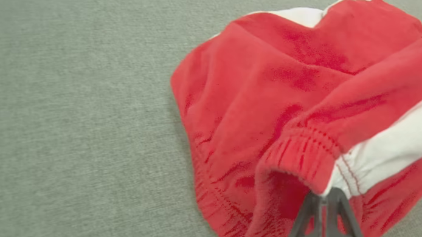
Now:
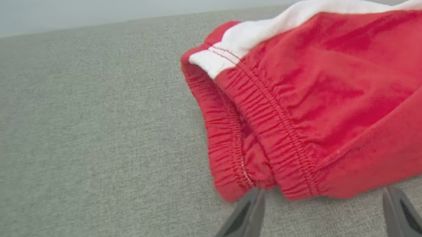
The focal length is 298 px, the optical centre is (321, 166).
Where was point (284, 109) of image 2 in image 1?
moved
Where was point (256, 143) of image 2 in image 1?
moved
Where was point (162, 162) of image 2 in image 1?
[66, 148]
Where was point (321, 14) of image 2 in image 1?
moved
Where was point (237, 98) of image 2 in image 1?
moved
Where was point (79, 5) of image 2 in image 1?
out of view
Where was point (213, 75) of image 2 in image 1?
moved
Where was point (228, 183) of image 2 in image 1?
moved
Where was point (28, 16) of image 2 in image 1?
out of view
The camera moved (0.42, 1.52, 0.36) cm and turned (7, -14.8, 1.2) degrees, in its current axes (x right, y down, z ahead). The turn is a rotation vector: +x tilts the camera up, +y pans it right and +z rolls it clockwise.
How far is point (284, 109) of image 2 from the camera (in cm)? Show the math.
In image 1: it moved, so can't triangulate
Estimated depth ≈ 14.6 cm
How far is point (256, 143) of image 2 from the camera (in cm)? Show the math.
In image 1: it moved, so can't triangulate
Estimated depth ≈ 14.6 cm
